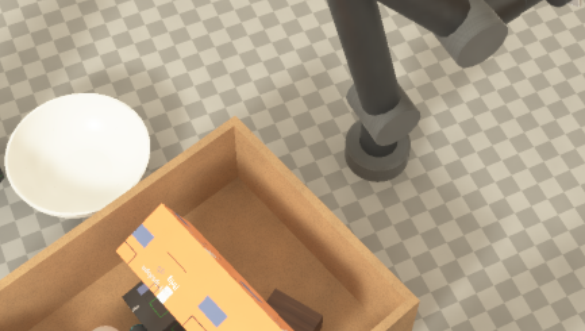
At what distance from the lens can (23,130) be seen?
1.266 m

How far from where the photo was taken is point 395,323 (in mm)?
1065

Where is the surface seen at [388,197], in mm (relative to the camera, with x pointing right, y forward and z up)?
(117, 1269, -40)

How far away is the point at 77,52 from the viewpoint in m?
1.378

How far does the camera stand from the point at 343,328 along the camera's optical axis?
3.877 ft

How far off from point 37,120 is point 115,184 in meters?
0.123

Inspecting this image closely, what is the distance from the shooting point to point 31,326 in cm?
118.0

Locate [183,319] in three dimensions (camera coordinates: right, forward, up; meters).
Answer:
(-0.109, 1.060, -0.154)

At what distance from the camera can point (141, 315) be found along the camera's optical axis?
1151mm

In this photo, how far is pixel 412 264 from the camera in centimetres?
122.5

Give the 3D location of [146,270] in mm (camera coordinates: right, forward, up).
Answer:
(-150, 1091, -108)

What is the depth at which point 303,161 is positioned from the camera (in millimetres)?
1295

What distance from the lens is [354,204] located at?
4.149 feet
